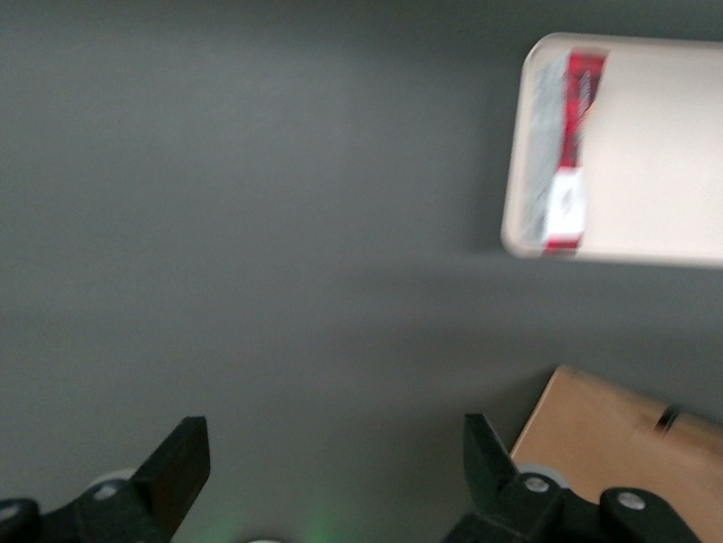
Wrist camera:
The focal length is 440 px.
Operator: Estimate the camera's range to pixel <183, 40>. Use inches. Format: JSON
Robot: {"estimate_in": 20.5}
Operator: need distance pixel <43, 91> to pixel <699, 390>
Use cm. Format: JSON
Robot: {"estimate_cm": 98.3}
